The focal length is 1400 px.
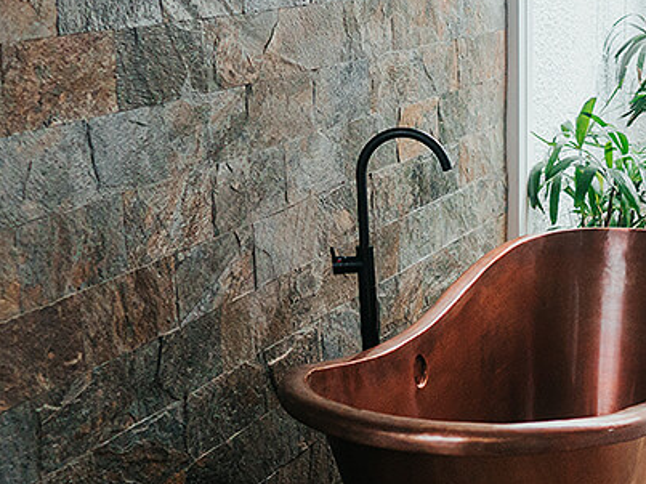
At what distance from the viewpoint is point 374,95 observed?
11.1 feet

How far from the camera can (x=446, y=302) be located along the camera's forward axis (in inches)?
125

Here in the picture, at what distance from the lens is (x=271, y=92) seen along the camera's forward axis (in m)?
2.97

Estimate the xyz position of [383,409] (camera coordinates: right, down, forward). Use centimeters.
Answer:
(12, 34, 286)

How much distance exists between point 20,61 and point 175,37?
43 centimetres

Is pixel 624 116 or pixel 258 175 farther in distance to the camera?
pixel 624 116

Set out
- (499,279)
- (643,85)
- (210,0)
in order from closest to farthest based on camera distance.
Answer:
(210,0) → (499,279) → (643,85)

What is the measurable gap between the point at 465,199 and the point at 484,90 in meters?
0.33

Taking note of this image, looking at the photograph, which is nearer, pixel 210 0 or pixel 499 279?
pixel 210 0

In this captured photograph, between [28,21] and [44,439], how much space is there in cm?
68

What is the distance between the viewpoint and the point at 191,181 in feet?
9.01

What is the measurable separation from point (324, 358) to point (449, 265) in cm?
75

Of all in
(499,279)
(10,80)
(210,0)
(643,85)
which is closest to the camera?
(10,80)

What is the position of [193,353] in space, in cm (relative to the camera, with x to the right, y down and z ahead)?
(-25, 22, 278)

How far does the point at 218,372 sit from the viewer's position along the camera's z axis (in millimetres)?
2864

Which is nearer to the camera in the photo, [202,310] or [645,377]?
[202,310]

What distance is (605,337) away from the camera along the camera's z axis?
11.6ft

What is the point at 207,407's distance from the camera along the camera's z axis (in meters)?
2.83

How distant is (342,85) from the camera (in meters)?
3.24

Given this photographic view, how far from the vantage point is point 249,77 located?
9.50 feet

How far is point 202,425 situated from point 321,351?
507 millimetres

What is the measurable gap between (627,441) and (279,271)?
37.0 inches

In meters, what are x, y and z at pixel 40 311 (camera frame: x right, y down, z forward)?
(-0.45, 0.12, 2.38)
